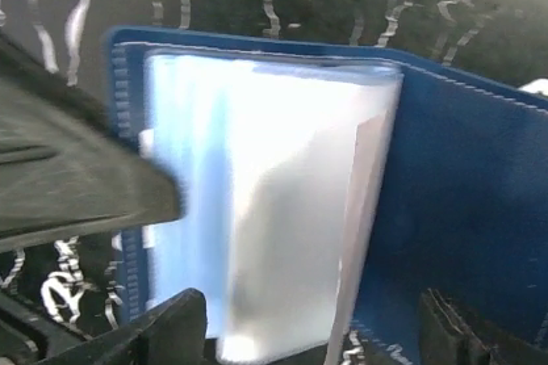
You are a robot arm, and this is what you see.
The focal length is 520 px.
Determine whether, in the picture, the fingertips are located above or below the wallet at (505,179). Below
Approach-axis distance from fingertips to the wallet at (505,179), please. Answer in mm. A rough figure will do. 20 millimeters
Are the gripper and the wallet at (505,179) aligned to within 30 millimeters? No
